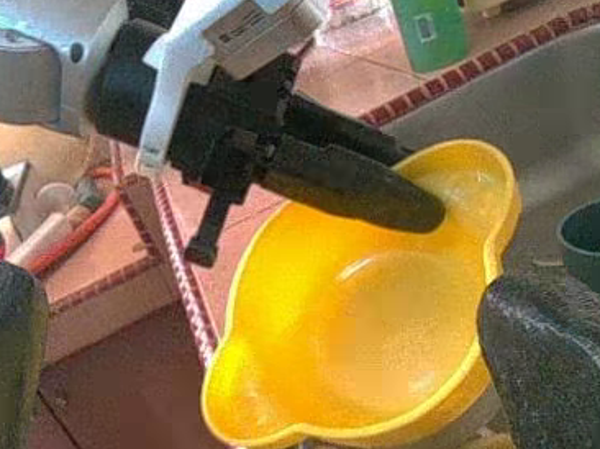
**Work out how far point column 535, row 305 is from the camera's viewpoint. In cm, please. Tell me briefly.**
About 8.6 cm from the camera.

**For this image, determine the depth of point column 272, row 10. In cm, please. Tell me briefly.**
Around 19.7 cm.

**Say the depth of point column 477, row 423. In cm, please. Tell me briefly.**
Looks like 26.7 cm.

